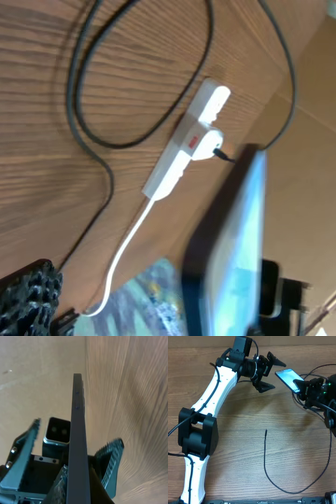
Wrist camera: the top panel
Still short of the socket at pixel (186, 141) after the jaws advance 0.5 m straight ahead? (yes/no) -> No.
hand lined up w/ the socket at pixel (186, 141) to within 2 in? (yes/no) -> No.
